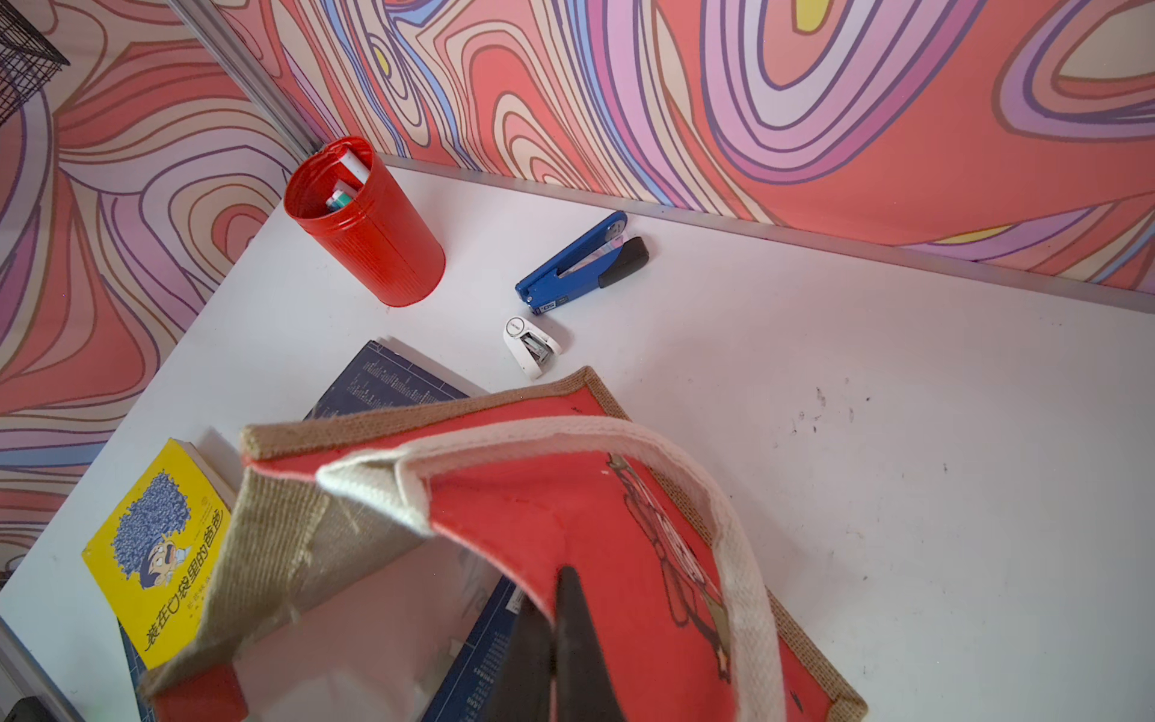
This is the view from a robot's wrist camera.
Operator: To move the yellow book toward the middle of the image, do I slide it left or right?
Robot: right
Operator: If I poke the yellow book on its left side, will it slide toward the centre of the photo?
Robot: yes
